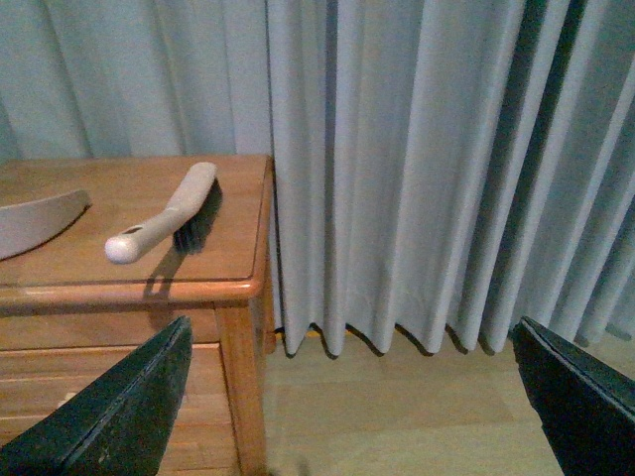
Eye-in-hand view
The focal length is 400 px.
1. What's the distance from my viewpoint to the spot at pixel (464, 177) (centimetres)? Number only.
75.3
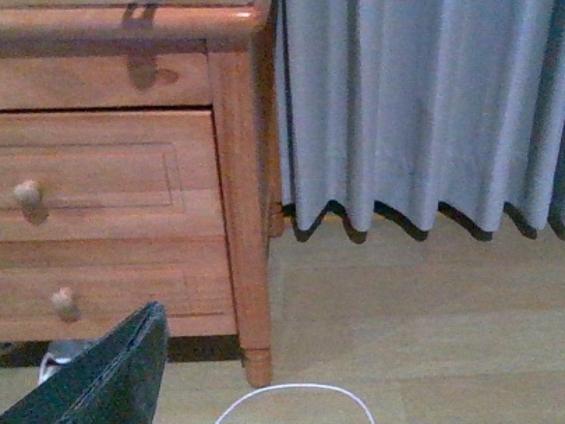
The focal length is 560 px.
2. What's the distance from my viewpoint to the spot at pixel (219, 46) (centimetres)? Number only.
49.5
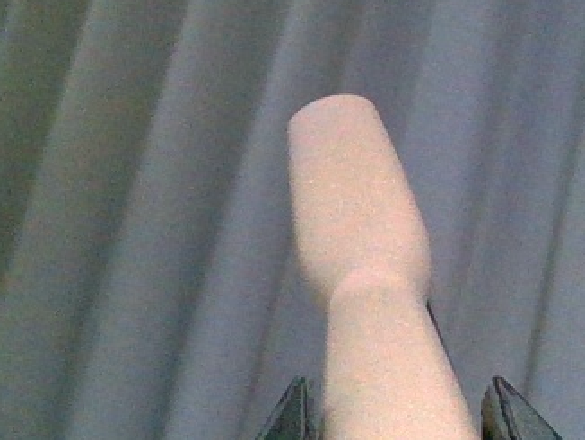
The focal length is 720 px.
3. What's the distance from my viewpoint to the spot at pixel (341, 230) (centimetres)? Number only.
13.8
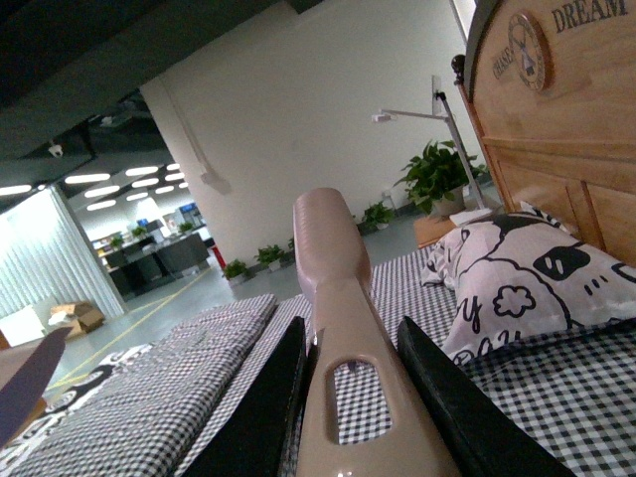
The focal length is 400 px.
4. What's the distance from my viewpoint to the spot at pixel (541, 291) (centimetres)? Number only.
70.7
